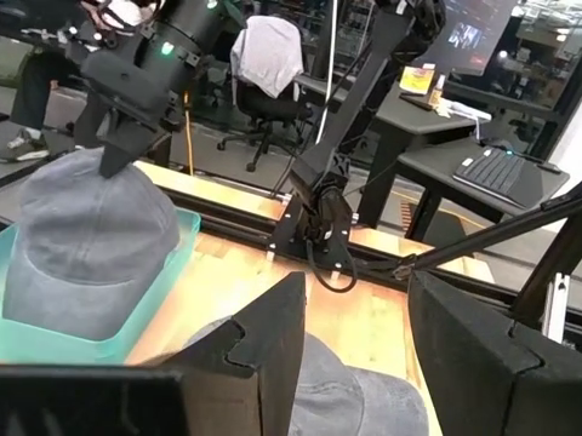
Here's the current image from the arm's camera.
If objects are stored in an array ordered by image column, with index 0 at the left, which gets index 0: the peak near (75, 298) or the grey hat near (320, 394)?
=> the peak
Measuring how far the peak near (75, 298) is from the grey hat near (320, 394), with the tape's end hooked on the peak near (75, 298), which way does the tape run across the photo: right or left?
=> right
Going from the top of the image toward the bottom, which do you get to later: the peak near (75, 298) or the grey hat near (320, 394)?
=> the grey hat
